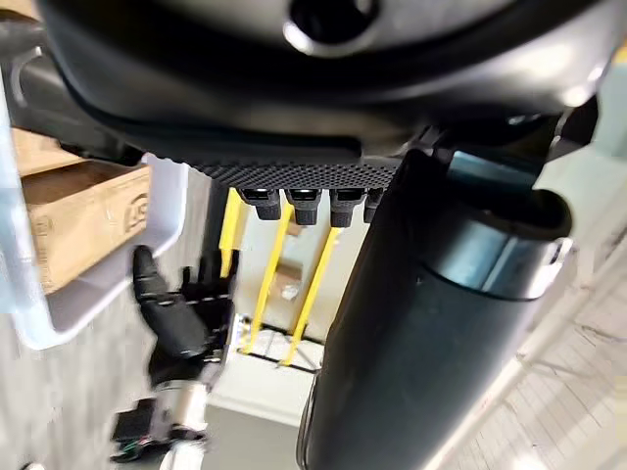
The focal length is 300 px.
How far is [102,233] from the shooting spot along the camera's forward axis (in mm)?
518

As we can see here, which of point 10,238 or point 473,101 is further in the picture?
point 10,238

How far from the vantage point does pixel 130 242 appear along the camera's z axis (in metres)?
0.602

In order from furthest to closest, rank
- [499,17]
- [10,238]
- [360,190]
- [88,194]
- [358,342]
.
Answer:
[88,194] → [10,238] → [360,190] → [358,342] → [499,17]

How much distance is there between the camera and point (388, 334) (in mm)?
65

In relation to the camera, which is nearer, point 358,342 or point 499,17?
point 499,17

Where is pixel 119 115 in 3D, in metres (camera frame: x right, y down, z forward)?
(-0.039, -0.024, 0.055)

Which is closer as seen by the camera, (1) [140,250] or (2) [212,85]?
(2) [212,85]

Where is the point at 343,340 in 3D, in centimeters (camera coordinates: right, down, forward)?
(0.4, 2.4, 7.5)

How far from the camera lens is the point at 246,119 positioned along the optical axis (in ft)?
0.181

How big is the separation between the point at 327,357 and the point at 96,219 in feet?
1.851

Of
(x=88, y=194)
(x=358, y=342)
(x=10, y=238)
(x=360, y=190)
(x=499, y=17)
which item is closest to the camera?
(x=499, y=17)

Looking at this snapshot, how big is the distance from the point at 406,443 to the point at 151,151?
0.095 meters

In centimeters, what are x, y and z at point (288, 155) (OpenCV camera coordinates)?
(-0.8, -2.0, 6.4)

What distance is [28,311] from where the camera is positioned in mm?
353

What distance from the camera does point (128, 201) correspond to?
0.561 metres

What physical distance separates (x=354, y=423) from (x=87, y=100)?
0.302 ft

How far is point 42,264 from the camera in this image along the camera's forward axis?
0.410 m

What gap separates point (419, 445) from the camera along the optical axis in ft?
0.260

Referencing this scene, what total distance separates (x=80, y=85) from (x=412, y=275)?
0.227 ft

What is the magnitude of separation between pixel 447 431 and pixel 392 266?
0.165ft

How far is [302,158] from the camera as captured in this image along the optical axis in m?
0.065

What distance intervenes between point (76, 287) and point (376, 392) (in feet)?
1.884
